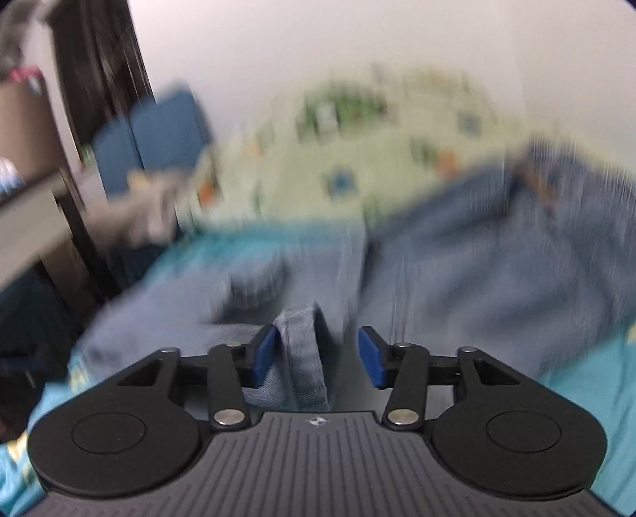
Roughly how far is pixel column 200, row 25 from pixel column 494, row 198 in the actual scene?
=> 1216 mm
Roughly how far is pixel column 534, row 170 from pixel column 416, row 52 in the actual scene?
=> 803 mm
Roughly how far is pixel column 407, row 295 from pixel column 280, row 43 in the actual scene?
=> 1030 mm
